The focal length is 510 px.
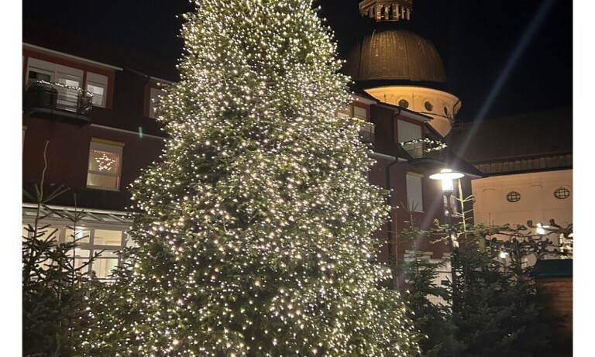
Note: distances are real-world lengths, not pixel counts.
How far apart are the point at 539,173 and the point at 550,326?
37.3m

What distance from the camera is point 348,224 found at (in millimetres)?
8625

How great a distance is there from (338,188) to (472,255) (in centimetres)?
550

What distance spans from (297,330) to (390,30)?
4709 centimetres

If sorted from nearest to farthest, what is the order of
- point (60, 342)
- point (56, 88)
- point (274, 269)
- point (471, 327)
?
point (60, 342), point (274, 269), point (471, 327), point (56, 88)

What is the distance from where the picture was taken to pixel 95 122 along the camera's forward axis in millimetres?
17422

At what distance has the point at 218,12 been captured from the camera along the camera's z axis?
31.3 feet

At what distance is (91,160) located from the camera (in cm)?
1745

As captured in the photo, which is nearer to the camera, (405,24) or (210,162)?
(210,162)

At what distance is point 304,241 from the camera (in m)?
7.64

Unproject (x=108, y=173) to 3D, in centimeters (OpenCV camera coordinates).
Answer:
(-654, -19, 1769)

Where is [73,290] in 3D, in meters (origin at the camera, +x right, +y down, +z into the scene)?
(-2.78, 1.39, 6.37)

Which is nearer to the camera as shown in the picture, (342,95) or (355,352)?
(355,352)

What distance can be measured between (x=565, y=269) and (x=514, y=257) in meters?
1.79

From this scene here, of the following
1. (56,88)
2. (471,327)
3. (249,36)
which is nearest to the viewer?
(249,36)

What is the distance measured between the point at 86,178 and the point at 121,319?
10.6 m

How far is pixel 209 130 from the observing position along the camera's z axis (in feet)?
26.9

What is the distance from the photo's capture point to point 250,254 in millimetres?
7234

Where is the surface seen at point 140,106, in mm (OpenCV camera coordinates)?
(-5693, -2615, 18594)

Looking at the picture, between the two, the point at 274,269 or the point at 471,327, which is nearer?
the point at 274,269

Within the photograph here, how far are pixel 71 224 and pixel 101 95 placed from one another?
4693 mm

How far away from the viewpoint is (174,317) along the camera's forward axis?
24.1 feet

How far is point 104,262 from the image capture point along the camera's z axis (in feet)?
55.9
